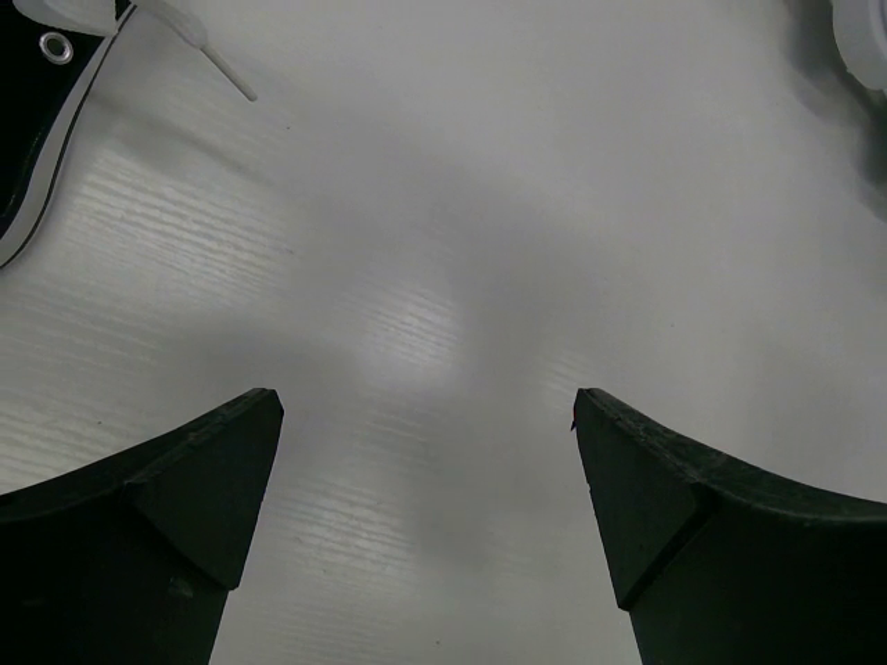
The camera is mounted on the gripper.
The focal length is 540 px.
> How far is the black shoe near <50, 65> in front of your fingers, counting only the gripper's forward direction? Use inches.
3.5 in
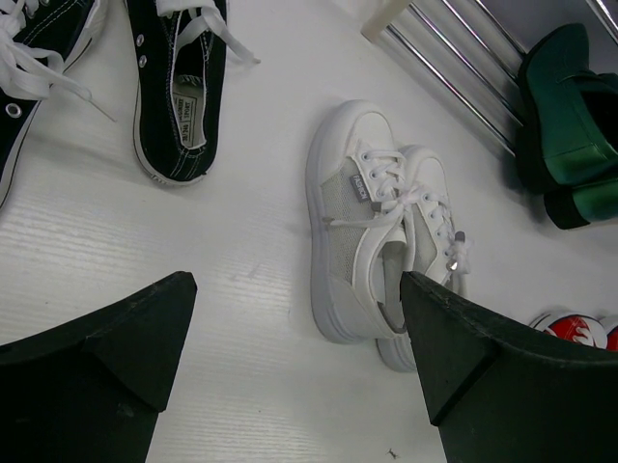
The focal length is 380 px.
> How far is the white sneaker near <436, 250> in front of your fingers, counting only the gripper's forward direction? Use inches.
5.0 in
